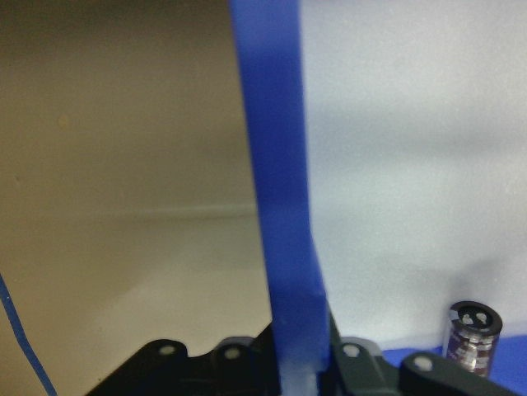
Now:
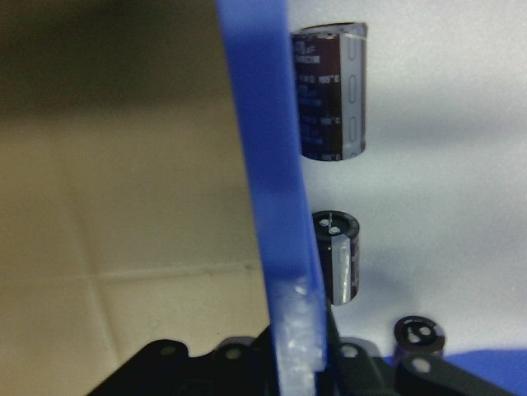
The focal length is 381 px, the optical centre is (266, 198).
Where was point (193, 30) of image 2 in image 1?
out of view
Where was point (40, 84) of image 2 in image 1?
out of view
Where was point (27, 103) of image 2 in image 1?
out of view
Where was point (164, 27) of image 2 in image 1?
out of view
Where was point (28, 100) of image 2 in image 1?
out of view
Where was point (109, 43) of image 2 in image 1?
out of view
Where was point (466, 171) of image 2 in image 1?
out of view
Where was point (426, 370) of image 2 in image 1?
on the gripper
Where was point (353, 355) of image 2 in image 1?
on the gripper
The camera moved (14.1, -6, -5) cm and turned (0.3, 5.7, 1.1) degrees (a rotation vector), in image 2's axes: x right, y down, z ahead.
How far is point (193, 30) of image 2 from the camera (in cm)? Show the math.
Same point in image 1: out of view, so can't triangulate
Depth by eye ~ 26.9 cm
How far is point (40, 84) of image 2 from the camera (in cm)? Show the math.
Same point in image 1: out of view, so can't triangulate
Depth by eye ~ 27.1 cm
